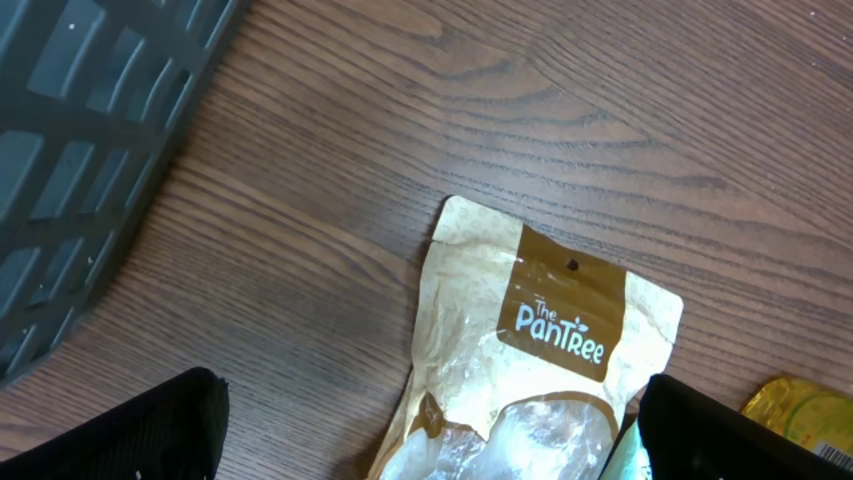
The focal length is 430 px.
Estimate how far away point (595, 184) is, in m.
0.243
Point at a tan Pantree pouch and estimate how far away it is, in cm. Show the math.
Location: (547, 327)
Edges: (413, 337), (632, 395)
Size in pixels = √((632 - 413)² + (395 - 337)²) = 227 px
True size ≈ 12.4 cm
Distance = focal length · true size / size in pixels = 430 · 12.4 / 227 = 23.5 cm
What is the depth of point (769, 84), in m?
0.248
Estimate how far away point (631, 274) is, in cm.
24.9
